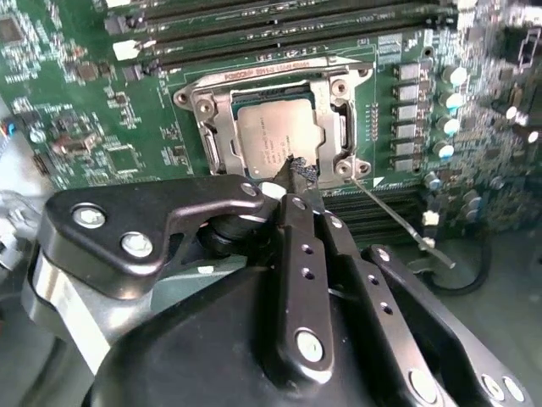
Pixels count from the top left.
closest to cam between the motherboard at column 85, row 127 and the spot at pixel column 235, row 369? spot at pixel column 235, row 369
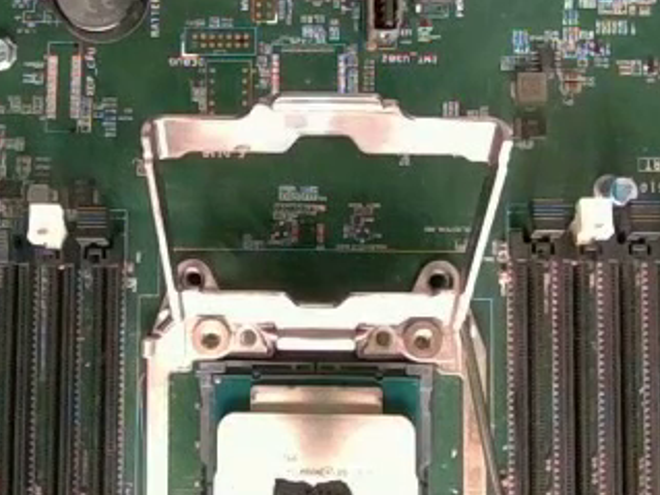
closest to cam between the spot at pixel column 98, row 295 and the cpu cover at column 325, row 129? cpu cover at column 325, row 129
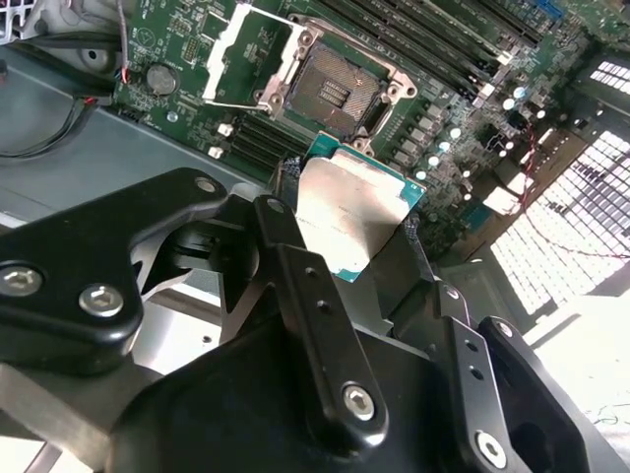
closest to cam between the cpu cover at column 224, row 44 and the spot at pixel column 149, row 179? spot at pixel column 149, row 179
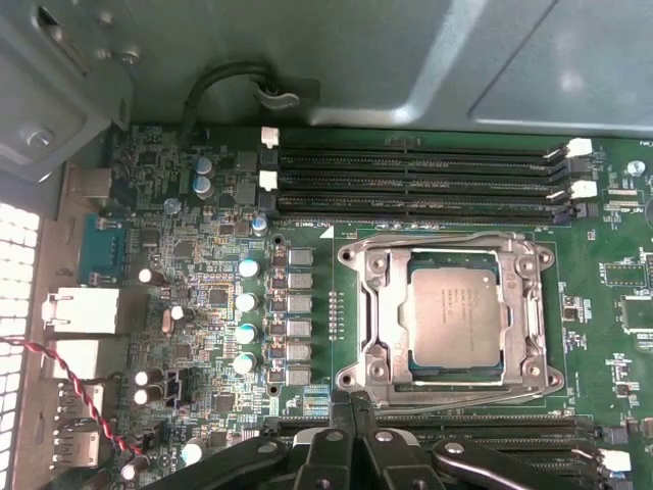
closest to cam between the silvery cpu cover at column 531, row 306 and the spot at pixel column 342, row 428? spot at pixel column 342, row 428
